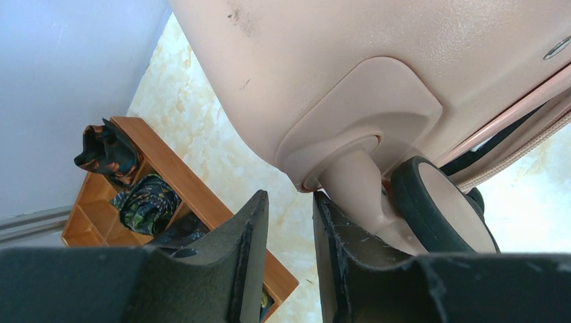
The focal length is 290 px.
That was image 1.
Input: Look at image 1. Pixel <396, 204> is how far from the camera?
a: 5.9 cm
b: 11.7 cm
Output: b
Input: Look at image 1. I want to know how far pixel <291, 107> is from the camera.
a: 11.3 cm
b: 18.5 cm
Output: a
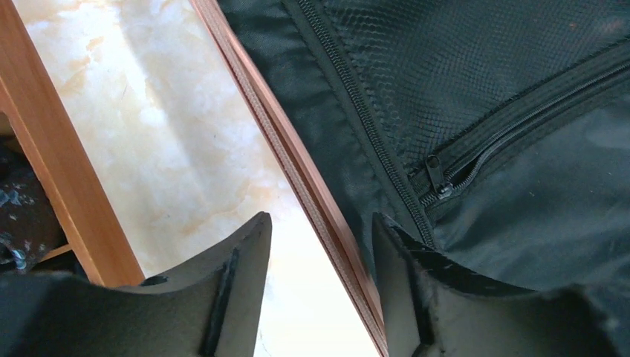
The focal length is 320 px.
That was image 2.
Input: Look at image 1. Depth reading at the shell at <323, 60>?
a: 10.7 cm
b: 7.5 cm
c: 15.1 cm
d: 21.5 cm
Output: a
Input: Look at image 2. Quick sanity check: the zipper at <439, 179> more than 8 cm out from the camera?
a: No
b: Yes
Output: b
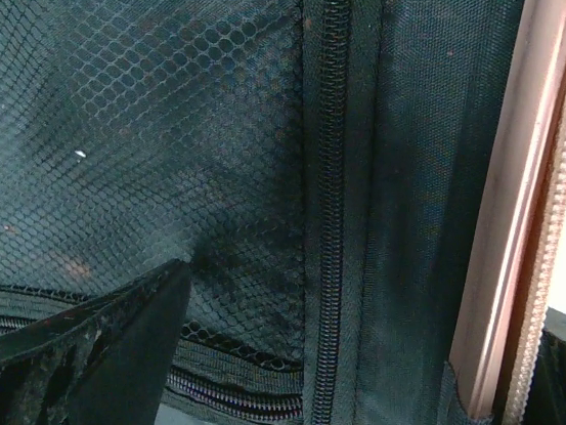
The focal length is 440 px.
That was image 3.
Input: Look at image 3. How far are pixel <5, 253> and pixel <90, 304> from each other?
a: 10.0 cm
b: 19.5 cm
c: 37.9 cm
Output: a
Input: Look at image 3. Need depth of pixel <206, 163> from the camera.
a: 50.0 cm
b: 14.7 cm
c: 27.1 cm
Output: b
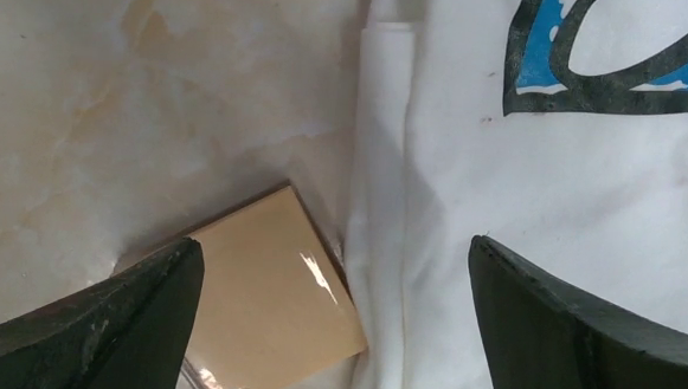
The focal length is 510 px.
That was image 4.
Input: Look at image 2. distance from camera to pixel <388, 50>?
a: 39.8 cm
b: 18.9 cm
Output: b
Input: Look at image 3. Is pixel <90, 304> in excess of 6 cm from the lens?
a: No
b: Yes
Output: b
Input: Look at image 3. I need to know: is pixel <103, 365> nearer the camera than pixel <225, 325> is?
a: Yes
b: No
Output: a
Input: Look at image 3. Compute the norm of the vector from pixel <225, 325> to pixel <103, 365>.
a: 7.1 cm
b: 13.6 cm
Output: a
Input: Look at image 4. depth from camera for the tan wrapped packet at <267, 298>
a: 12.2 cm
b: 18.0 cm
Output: b
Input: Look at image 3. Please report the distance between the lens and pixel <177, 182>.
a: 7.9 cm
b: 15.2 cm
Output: b
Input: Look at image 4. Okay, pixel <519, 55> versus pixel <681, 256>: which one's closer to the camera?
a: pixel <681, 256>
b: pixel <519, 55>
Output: b
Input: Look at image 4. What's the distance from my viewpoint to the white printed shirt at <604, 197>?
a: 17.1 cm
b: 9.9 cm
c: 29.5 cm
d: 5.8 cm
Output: a
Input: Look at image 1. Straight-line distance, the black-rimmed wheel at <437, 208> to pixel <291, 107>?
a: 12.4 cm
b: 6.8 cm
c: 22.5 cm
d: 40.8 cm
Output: b
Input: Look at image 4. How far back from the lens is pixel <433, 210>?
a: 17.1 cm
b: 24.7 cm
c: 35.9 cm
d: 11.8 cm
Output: a
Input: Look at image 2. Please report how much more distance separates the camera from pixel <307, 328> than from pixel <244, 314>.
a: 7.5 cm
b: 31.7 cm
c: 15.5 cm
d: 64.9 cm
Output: c
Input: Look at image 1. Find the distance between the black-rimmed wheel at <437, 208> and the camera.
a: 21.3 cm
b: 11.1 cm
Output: b
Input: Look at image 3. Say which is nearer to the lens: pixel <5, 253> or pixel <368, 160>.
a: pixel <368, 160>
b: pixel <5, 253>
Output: a
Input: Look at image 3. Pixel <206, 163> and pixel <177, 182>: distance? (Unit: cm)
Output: 1.3 cm.
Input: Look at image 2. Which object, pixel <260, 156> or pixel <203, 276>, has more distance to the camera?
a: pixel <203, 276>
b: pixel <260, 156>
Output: b
